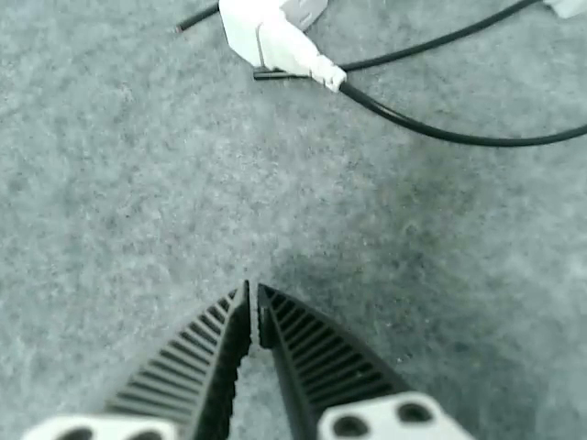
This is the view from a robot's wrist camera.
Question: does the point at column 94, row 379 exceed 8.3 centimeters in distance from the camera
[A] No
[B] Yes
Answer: B

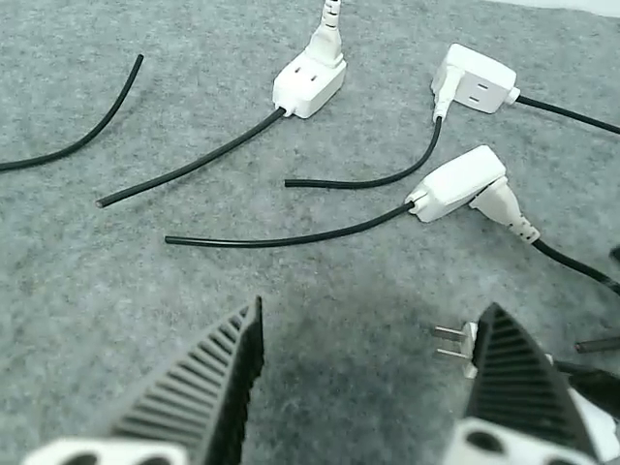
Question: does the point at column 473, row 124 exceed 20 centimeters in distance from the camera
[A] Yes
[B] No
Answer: A

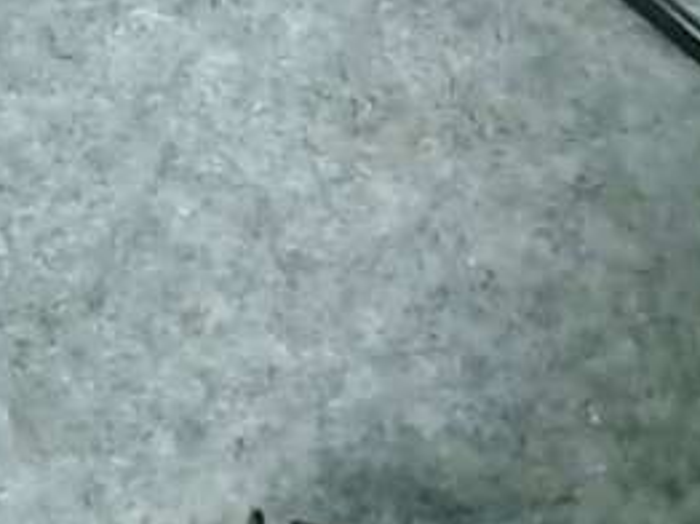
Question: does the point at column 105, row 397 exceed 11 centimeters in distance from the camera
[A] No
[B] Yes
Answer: B

